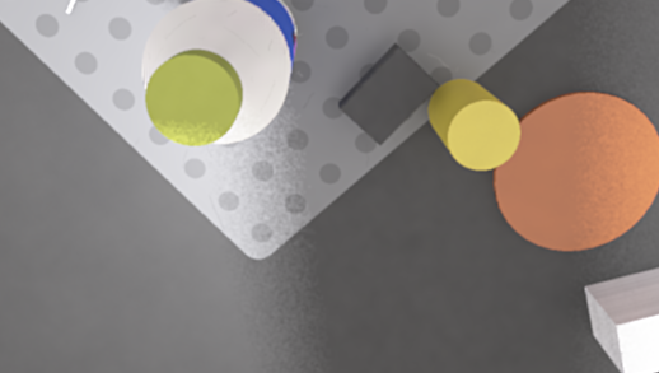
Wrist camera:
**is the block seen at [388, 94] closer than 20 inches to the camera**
yes

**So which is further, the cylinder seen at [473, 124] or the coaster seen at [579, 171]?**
the coaster

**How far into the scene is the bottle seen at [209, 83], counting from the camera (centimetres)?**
around 19.7 centimetres

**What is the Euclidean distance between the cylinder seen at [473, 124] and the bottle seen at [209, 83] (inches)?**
around 6.4 inches

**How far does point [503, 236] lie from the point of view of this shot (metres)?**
around 0.402 metres

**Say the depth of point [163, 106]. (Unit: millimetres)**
around 199 millimetres

